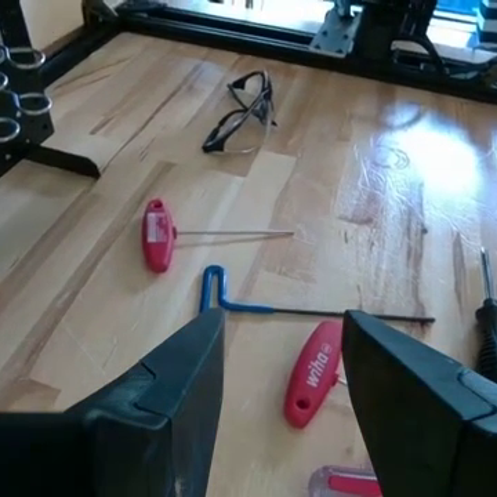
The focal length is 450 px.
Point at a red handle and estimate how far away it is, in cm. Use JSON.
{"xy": [314, 374], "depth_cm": 27.2}
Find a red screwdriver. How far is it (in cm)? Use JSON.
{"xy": [160, 232], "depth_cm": 35.1}
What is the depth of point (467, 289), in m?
0.35
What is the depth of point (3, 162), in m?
0.38
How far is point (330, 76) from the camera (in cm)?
59.8
